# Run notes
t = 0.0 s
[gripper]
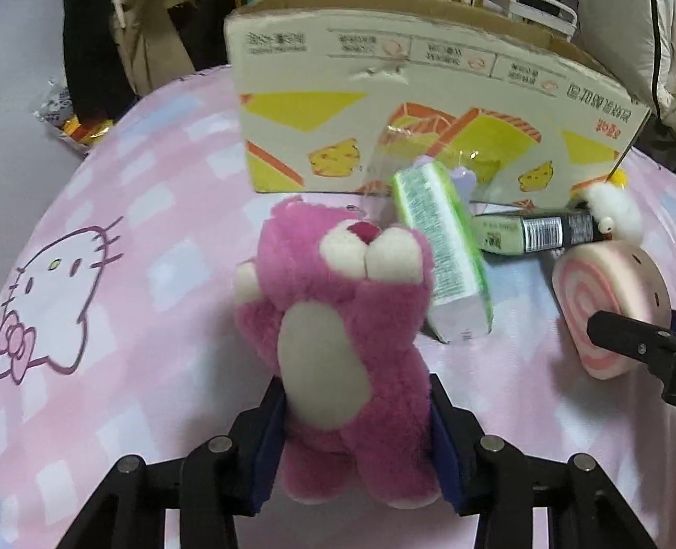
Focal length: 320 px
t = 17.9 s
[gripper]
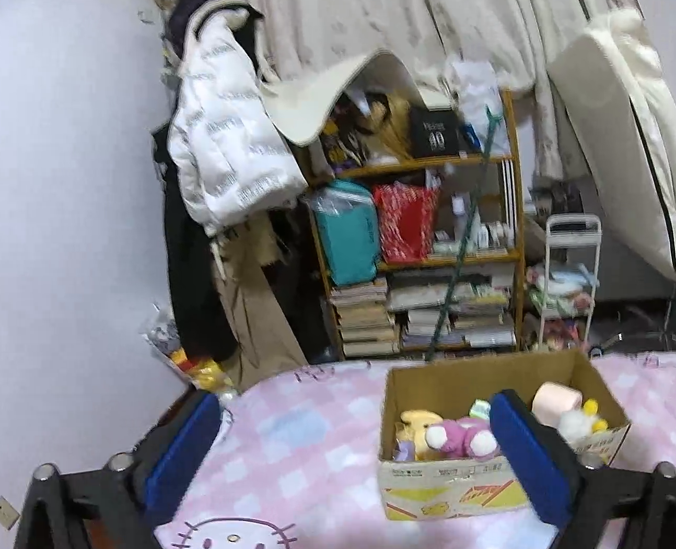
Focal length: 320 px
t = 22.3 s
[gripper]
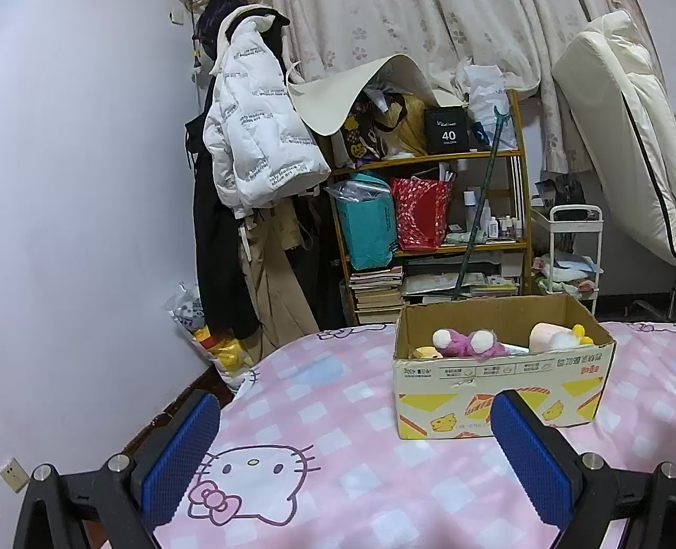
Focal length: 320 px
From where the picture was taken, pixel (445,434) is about 30.8 cm away.
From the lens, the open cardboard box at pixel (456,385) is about 28.5 cm away.
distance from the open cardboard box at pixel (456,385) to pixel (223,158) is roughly 89.0 cm
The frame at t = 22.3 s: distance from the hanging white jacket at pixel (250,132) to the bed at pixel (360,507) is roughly 87.0 cm
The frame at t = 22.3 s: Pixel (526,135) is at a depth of 108.7 cm.
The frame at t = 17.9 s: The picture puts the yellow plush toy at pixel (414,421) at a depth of 33.6 cm.
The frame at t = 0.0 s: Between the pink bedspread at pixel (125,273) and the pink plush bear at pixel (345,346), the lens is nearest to the pink plush bear.
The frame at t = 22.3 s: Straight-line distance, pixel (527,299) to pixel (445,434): 21.3 cm.
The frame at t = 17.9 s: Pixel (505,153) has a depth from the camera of 85.7 cm.
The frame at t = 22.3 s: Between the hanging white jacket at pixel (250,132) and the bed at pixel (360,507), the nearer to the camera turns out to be the bed.
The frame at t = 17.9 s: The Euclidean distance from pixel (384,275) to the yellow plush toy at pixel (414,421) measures 79.8 cm.
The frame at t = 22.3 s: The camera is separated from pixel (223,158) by 88.9 cm.
